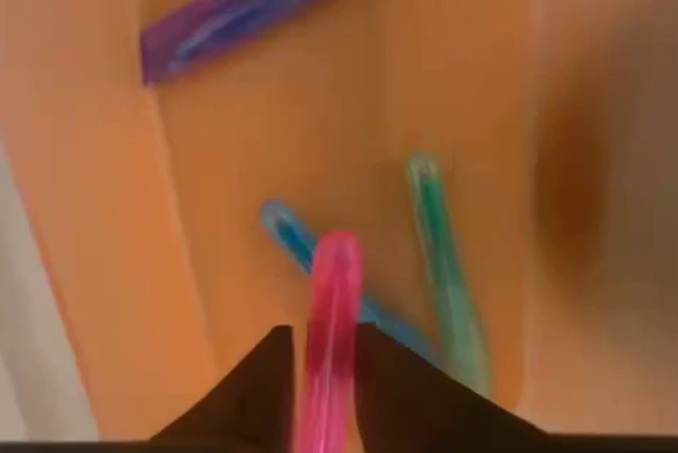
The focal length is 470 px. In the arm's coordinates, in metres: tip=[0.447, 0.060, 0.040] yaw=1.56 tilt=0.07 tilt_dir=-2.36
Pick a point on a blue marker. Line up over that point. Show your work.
Blue marker: pixel (286, 238)
Spot straight below the gripper: (320, 280)
Offset right in the image ≈ -0.011 m
Offset up in the image ≈ 0.014 m
Image right, in the arm's axes = (cos(yaw), sin(yaw)) = (cos(1.56), sin(1.56)) = (0.011, 1.000)
Image up, in the arm's axes = (-sin(yaw), cos(yaw)) = (-1.000, 0.011)
Move = offset right × image right + offset up × image up = -0.011 × (0.011, 1.000) + 0.014 × (-1.000, 0.011) = (-0.014, -0.011) m
Goal = tip + move = (0.447, 0.060) + (-0.014, -0.011) = (0.433, 0.049) m
Length of the move = √((-0.014)² + (-0.011)²) = 0.018 m
Lined up to begin with (within 0.02 m)? 0.018 < 0.02, so yes
